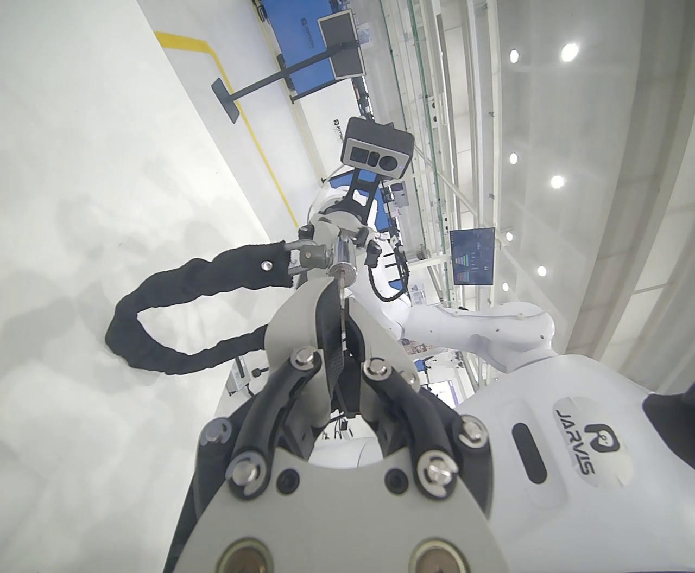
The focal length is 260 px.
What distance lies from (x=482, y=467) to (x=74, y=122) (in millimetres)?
450

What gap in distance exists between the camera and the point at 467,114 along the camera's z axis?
4298 mm

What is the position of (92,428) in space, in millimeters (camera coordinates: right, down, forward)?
(-226, 119, 218)

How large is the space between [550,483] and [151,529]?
0.421 meters

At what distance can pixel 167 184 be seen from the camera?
1.227 feet

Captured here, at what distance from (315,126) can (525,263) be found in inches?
166.74

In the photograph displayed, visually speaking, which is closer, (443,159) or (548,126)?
(548,126)

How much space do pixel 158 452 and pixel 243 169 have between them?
2328mm

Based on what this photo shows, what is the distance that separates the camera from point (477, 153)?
4.226 meters

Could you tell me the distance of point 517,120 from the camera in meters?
3.695

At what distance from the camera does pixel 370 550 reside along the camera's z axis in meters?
0.046

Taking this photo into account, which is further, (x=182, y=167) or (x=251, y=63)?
(x=251, y=63)

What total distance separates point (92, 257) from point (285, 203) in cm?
285.9

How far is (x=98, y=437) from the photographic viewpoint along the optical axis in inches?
8.69

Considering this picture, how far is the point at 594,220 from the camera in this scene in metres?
3.212

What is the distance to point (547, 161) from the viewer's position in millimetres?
3536

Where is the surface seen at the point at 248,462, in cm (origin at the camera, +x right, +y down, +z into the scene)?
(-2.3, 4.0, 6.2)

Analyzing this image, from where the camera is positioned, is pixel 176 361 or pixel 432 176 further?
pixel 432 176

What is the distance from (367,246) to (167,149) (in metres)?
0.368

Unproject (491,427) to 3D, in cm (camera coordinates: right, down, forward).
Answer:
(20.6, 17.9, 34.8)

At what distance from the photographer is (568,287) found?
3.917 meters

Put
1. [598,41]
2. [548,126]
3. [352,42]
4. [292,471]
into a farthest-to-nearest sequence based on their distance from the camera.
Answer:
[548,126] → [598,41] → [352,42] → [292,471]

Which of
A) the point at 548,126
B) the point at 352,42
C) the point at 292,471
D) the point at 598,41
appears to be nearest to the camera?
the point at 292,471
